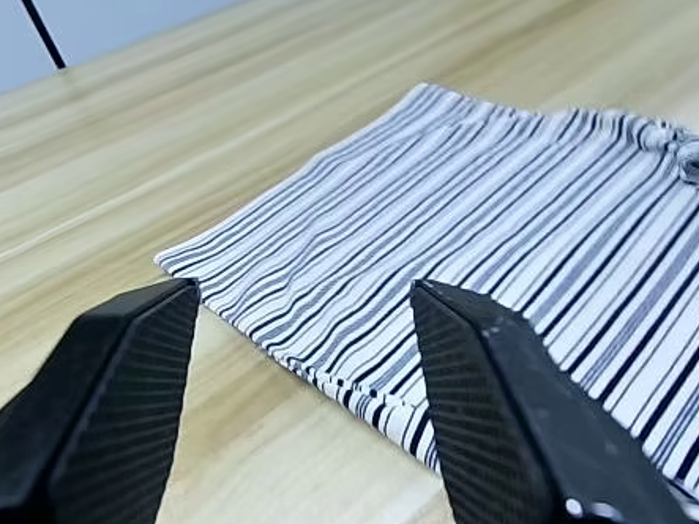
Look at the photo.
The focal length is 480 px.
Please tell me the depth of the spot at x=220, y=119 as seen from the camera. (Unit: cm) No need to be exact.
50 cm.
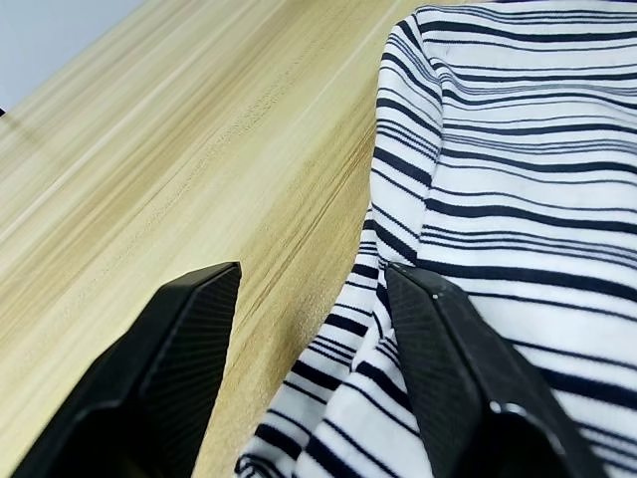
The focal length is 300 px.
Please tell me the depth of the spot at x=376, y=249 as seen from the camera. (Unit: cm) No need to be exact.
11 cm.
